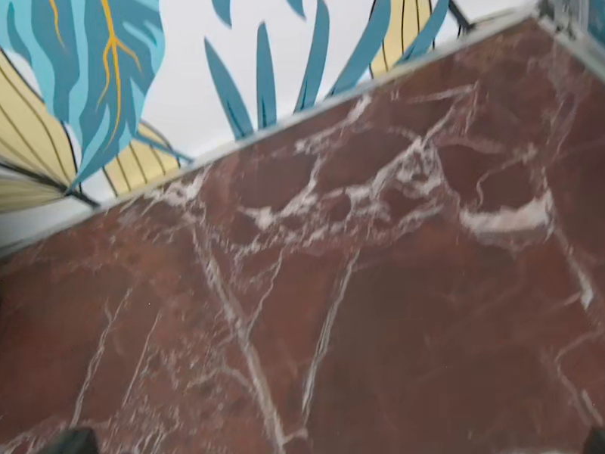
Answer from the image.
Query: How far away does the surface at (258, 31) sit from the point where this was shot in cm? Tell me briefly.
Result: 47.2cm.
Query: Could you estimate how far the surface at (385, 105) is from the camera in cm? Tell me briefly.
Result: Approximately 47.2cm.
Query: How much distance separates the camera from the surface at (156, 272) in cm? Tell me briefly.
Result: I'd estimate 45.5cm.
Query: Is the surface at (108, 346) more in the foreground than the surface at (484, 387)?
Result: No
